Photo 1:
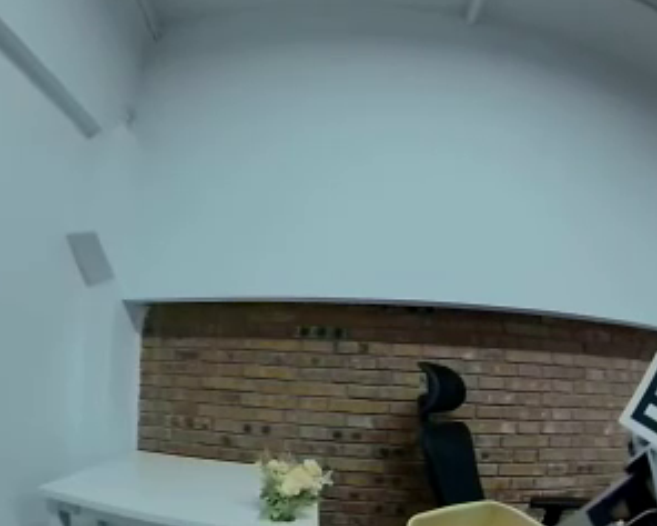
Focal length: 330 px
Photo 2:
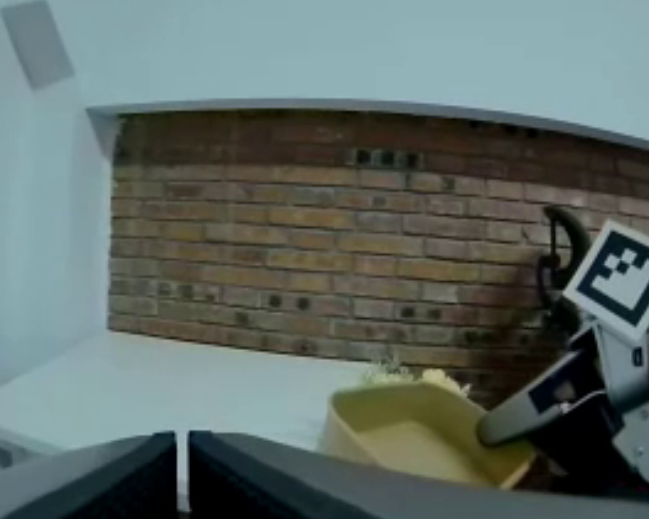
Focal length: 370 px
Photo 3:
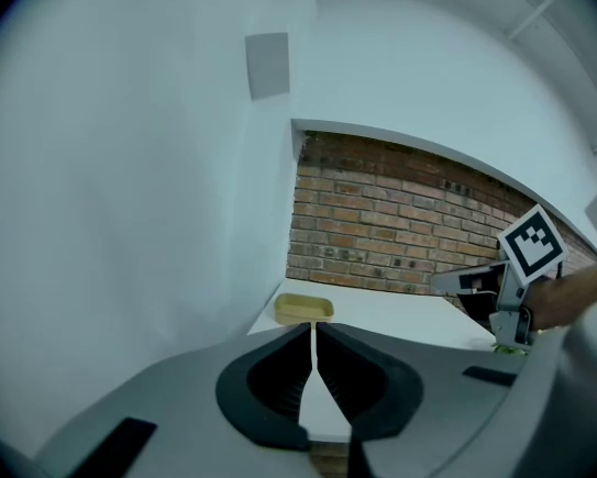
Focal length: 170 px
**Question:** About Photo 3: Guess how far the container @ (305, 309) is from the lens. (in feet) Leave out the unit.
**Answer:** 1.7

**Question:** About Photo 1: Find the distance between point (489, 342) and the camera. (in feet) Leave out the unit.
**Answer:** 4.6

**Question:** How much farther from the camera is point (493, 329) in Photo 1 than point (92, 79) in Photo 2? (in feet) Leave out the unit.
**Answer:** 1.9

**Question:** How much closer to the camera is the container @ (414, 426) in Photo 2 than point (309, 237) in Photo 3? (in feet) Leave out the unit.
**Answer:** 1.3

